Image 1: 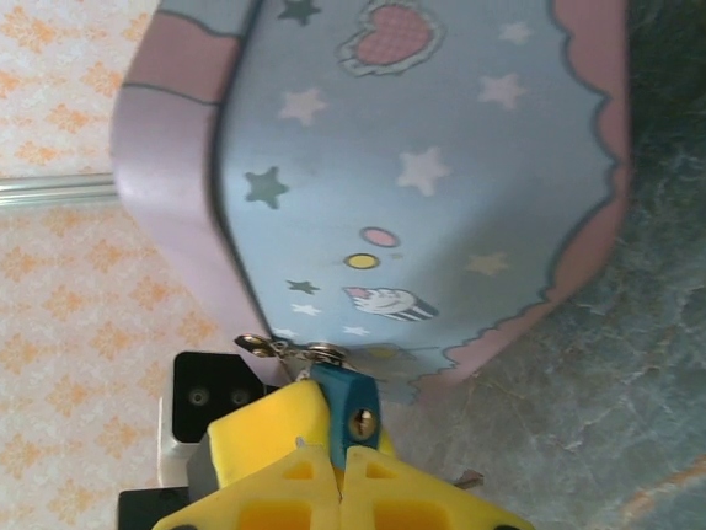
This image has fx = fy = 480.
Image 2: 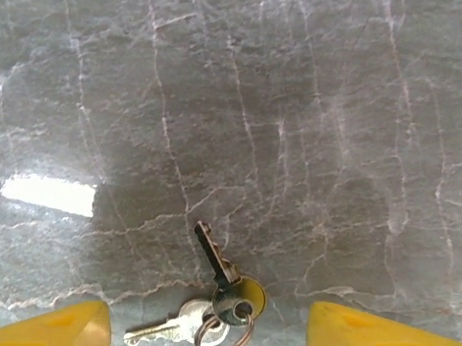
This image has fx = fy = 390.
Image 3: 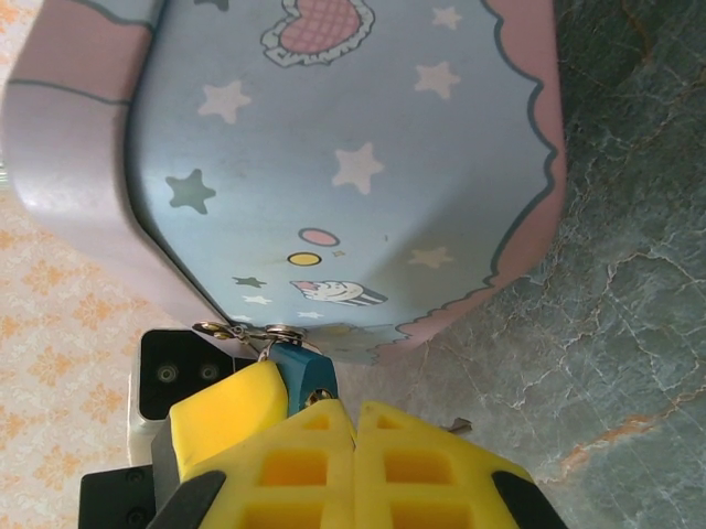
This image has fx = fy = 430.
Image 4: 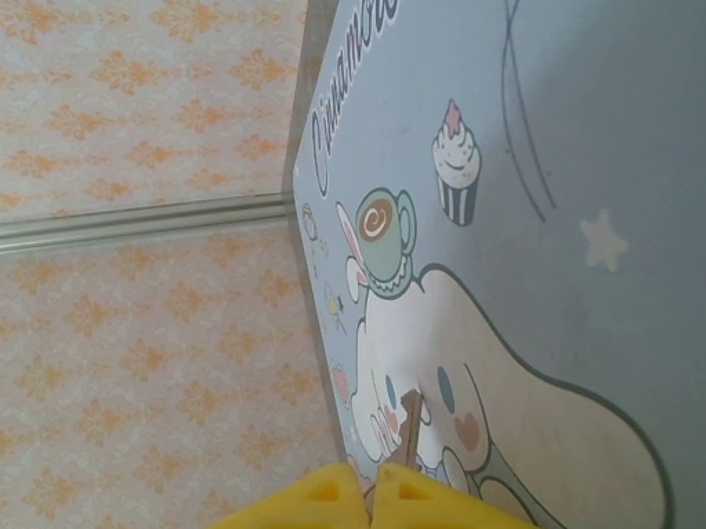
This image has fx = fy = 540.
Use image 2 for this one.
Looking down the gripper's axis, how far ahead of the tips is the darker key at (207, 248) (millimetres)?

10 millimetres

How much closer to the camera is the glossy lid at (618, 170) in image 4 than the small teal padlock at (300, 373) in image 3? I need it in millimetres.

49 millimetres

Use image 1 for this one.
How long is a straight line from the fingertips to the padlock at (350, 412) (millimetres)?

26 millimetres

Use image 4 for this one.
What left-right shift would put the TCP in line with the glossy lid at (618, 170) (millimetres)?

Right 28 millimetres

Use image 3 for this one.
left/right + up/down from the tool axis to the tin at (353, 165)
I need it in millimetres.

Left 1 millimetre; up 59 millimetres

